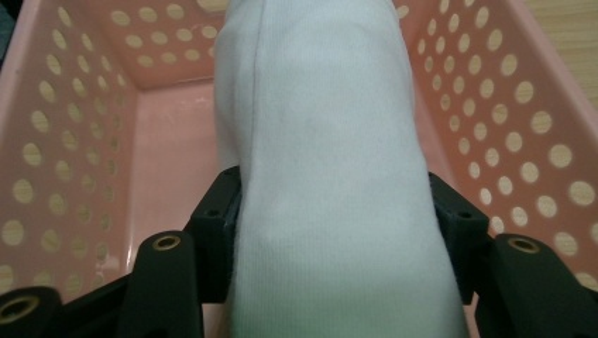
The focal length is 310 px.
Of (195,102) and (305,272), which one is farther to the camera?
(195,102)

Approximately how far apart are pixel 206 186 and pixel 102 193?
0.054 meters

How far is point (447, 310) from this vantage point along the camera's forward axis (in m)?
0.061

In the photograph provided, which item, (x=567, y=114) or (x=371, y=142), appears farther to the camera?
(x=567, y=114)

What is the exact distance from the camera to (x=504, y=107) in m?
0.139

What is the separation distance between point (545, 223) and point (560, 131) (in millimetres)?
38

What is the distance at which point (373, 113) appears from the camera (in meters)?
0.072

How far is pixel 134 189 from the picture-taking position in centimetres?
18.4

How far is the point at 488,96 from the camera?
0.485 ft

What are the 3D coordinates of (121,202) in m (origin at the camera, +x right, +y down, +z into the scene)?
(-0.100, 0.019, 0.173)

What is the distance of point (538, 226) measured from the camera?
0.128m

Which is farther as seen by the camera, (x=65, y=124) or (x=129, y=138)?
(x=129, y=138)

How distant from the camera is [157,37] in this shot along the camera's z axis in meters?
0.181

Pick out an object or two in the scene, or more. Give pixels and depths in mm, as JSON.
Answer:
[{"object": "single white cloth roll", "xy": [332, 175], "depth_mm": 65}]

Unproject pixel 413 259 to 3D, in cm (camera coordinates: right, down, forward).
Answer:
(2.4, 1.9, 6.3)

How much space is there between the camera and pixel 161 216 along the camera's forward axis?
0.177 m

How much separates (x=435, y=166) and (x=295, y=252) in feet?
0.498
